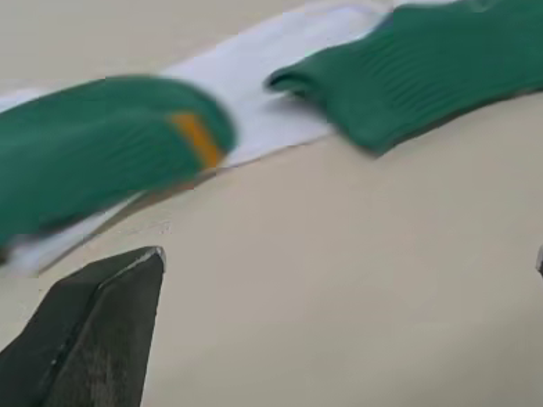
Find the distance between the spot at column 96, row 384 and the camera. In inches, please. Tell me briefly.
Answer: 2.7in.
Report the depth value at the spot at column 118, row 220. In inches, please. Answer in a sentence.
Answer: I'd estimate 8.5in.
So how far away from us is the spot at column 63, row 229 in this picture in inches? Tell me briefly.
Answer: About 8.3in from the camera.
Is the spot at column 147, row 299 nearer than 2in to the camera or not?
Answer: No.
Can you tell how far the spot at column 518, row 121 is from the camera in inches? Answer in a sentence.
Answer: The camera is 9.4in from the spot at column 518, row 121.
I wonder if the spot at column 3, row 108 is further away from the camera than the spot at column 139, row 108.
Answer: Yes.
